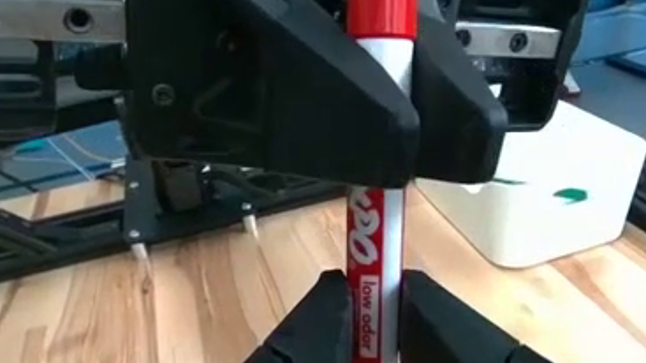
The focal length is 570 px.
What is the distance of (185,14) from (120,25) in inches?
0.89

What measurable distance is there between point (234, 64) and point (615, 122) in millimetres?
2858

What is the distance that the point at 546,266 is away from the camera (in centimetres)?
45.5

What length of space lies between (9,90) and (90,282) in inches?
15.83

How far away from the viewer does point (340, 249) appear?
1.677 ft

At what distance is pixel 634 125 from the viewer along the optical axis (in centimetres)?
256.8

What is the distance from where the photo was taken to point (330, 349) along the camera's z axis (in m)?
0.073

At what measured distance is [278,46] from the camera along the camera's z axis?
0.330 feet

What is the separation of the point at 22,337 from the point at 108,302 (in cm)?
6.9

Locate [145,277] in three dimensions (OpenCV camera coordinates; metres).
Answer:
(-0.158, 0.086, 0.507)

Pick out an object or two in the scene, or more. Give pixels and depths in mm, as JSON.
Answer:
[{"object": "white barrel", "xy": [370, 293], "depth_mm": 98}]

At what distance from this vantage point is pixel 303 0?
10.8 centimetres

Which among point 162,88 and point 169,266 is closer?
point 162,88

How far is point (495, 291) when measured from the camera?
1.431ft

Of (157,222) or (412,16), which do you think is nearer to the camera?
(412,16)

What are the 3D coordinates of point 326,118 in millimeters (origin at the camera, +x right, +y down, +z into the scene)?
(1, -10, 95)

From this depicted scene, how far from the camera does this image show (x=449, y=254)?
0.484 meters

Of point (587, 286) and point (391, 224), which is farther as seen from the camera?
point (587, 286)
